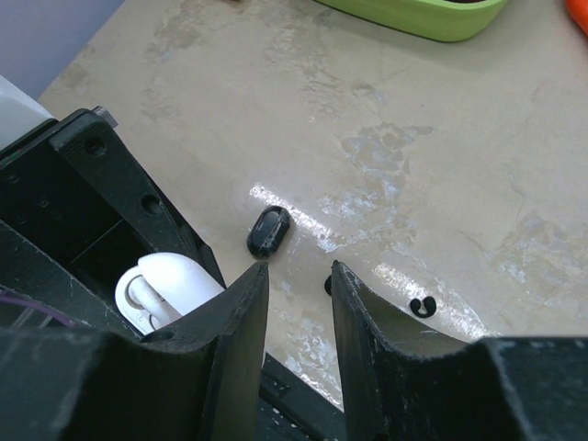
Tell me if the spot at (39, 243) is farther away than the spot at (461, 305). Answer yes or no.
no

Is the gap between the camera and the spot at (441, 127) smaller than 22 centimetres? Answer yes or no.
no

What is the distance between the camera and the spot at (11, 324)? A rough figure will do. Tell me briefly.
I'd estimate 46 centimetres.

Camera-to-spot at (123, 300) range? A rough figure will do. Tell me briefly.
Close to 14 centimetres.

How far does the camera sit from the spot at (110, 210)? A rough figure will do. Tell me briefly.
It's roughly 17 centimetres from the lens.

